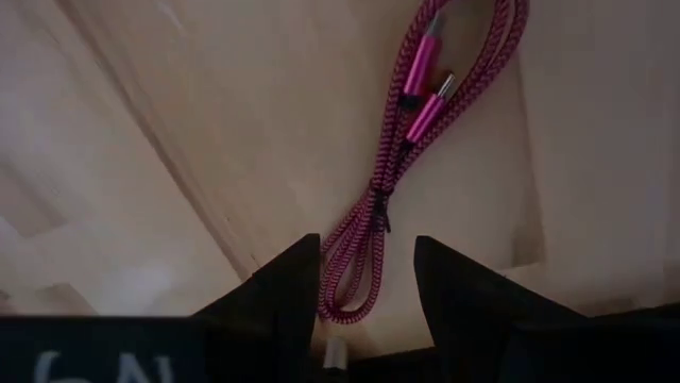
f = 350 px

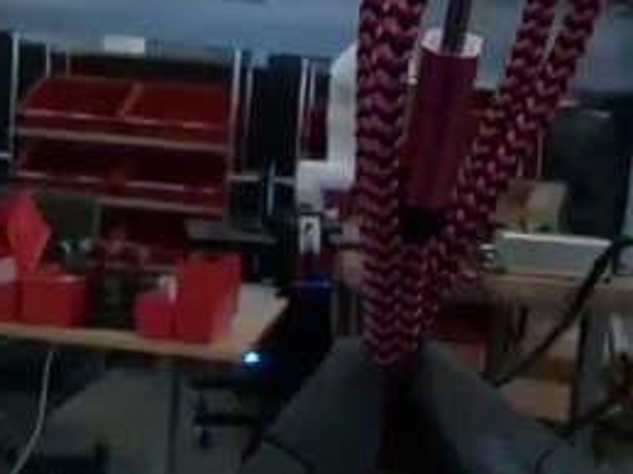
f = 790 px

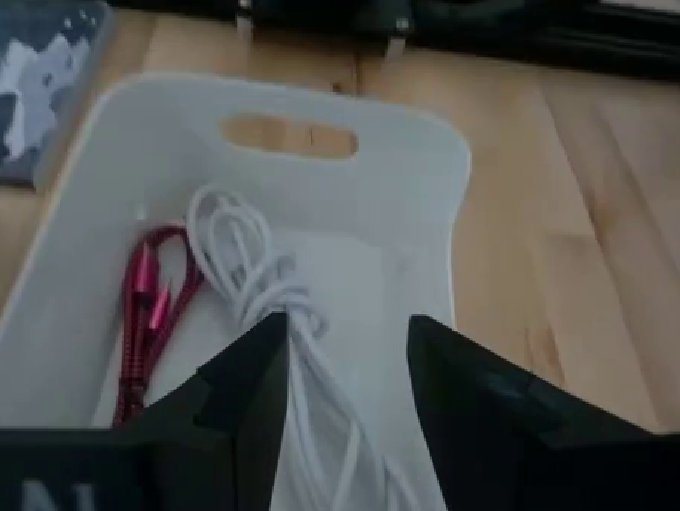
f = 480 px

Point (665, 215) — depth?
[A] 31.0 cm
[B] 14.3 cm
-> A
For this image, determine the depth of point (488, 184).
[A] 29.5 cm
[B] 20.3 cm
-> A
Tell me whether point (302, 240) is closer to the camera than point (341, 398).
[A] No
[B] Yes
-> A
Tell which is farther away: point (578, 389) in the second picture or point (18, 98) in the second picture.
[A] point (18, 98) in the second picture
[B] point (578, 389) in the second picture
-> A
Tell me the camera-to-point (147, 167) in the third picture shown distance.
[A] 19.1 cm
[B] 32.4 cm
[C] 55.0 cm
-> A
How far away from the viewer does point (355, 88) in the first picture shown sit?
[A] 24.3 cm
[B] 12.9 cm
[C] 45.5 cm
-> B
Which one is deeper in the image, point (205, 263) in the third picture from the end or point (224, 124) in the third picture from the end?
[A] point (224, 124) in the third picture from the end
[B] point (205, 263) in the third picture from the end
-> B
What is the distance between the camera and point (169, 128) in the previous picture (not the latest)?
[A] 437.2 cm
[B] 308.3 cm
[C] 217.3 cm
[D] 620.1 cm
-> A
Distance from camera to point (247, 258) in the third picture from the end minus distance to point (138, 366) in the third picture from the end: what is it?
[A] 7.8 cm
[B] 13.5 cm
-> B
